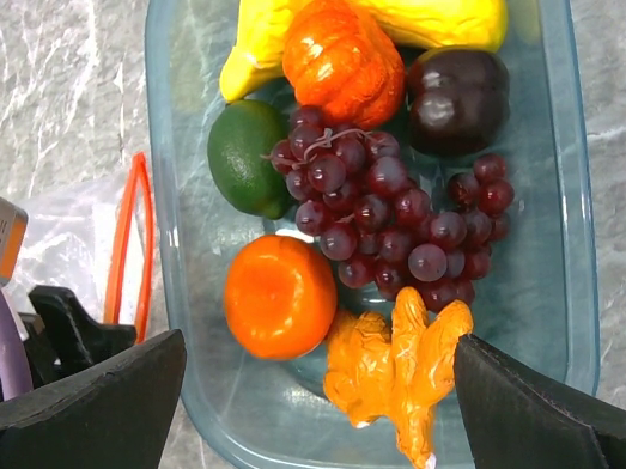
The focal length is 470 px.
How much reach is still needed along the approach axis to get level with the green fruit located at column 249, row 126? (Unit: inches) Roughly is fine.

8in ahead.

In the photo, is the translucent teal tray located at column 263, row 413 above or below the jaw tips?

In the photo, the translucent teal tray located at column 263, row 413 is below the jaw tips.

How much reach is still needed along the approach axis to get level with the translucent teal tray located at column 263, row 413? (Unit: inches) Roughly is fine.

3in ahead.

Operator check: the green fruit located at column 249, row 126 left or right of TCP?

I'd say left.

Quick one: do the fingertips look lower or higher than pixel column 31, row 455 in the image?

In the image, the fingertips appear higher than pixel column 31, row 455.

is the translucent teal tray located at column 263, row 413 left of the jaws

yes

